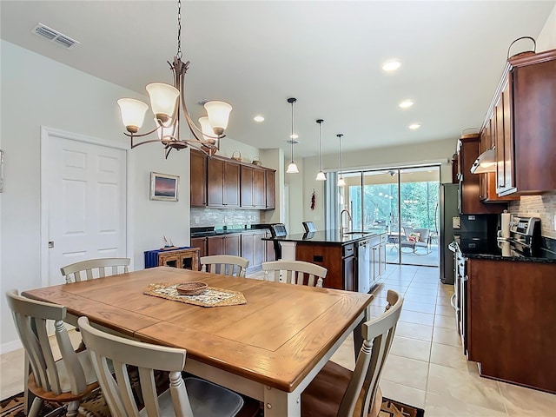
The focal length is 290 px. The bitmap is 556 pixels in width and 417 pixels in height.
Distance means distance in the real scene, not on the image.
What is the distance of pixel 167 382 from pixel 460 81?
414cm

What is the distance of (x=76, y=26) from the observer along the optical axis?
2.47m

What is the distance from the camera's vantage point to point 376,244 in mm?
4820

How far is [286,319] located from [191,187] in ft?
13.4

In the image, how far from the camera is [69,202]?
322 cm

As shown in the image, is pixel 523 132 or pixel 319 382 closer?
pixel 319 382

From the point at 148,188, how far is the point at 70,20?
6.62ft

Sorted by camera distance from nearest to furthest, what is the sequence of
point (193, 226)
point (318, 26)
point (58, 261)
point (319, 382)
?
point (319, 382), point (318, 26), point (58, 261), point (193, 226)

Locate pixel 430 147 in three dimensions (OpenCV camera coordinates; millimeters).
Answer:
(3307, -1328, 6375)

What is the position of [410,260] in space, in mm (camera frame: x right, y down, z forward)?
(3213, 1254, 7129)

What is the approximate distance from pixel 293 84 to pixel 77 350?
330 cm

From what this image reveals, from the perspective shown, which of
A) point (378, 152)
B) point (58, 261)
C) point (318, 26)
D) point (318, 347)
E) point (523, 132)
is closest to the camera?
point (318, 347)

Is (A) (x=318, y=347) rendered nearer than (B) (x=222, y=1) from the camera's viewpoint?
Yes

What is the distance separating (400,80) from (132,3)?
280 centimetres

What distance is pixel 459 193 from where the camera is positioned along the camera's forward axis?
474 cm

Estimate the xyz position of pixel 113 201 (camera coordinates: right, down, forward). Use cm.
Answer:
(-203, -9, 363)

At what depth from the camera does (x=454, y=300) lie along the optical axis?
3631mm

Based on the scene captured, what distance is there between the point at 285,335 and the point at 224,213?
5280 mm

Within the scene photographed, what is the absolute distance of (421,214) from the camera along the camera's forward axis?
278 inches

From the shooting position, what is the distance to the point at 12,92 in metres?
2.76

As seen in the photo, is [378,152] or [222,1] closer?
[222,1]

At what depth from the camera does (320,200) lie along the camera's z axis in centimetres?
770

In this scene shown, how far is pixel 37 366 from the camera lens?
135 centimetres
